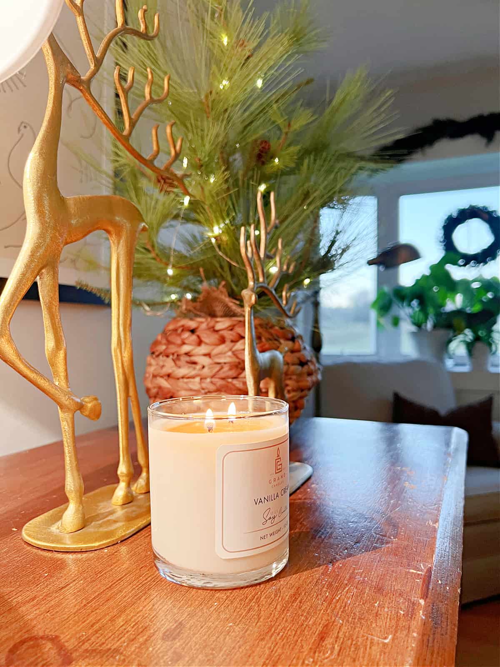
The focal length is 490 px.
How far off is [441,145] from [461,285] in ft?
1.38

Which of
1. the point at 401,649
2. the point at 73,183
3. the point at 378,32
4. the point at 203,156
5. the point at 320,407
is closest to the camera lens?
the point at 401,649

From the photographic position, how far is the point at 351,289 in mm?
1533

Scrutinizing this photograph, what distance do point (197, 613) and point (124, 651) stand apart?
4cm

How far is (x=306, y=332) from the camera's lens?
1641mm

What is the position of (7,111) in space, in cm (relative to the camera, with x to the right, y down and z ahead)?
(-29, -27, 59)

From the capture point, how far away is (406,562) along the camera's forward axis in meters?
0.30

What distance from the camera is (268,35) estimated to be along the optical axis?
26.0 inches

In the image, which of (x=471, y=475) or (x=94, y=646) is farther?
(x=471, y=475)

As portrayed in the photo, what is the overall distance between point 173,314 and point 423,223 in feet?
3.04

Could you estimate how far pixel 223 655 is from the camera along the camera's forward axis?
22cm

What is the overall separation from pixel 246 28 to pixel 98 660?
54 centimetres

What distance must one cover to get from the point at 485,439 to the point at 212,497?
4.44 feet

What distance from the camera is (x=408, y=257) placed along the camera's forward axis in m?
1.48

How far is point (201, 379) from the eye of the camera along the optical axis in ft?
1.75

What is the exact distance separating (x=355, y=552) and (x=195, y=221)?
443mm

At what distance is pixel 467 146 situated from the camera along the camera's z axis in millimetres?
1436

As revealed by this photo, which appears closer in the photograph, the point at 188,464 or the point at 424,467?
the point at 188,464

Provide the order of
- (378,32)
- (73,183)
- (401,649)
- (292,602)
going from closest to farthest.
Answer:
1. (401,649)
2. (292,602)
3. (73,183)
4. (378,32)

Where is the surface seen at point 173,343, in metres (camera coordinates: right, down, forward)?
(-0.09, 0.01, 0.56)

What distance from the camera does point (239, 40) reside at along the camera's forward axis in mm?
501

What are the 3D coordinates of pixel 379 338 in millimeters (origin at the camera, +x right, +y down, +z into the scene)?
(403, 15, 1525)

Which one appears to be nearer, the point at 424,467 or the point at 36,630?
the point at 36,630
